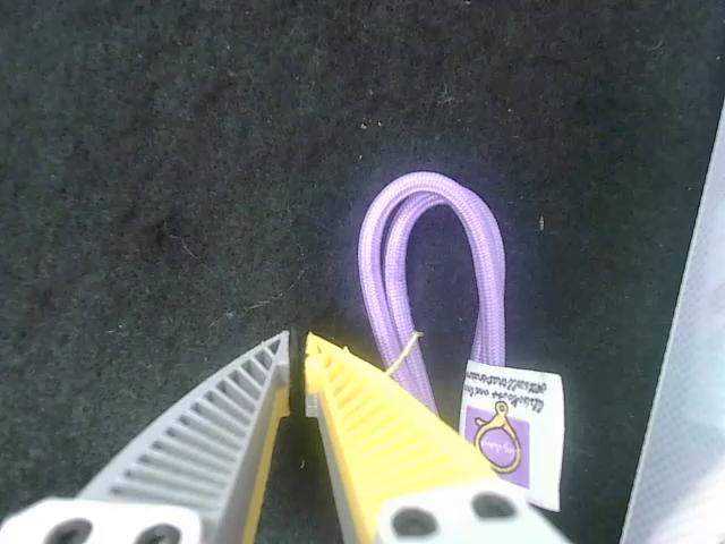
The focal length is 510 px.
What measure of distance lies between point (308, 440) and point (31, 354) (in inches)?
2.98

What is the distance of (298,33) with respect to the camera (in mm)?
141

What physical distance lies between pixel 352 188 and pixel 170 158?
5.0cm

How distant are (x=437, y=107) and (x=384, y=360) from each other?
0.229ft

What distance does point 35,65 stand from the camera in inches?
5.45

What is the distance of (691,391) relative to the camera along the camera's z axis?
0.13 metres

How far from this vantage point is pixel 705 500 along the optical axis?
0.13 meters

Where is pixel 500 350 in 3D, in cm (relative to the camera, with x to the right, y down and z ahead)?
(4.0, 2.3, 13.5)

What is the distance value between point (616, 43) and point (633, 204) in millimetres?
45

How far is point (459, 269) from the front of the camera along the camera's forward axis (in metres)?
0.14

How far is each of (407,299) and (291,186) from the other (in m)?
0.04

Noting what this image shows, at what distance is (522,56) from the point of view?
0.465 feet

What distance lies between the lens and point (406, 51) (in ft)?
0.46

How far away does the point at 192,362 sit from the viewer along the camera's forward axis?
13.6cm

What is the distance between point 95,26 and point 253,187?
0.06 meters

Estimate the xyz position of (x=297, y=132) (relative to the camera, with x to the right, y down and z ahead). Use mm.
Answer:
(-14, -36, 139)

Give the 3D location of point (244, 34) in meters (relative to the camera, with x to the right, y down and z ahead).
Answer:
(-0.029, -0.063, 0.141)

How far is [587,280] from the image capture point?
13.9cm
